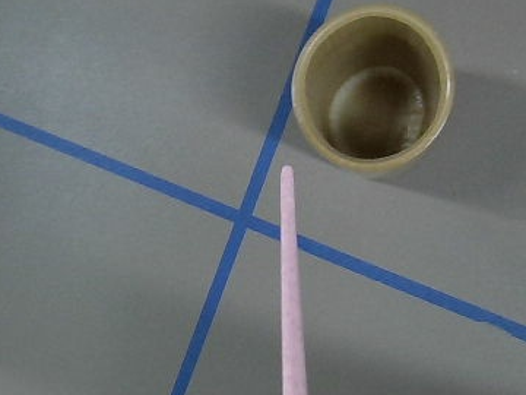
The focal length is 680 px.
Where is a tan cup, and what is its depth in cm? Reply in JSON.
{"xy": [371, 76], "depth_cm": 45.6}
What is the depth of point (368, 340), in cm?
48.3
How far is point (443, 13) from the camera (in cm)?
44.4
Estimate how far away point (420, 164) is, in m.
0.46
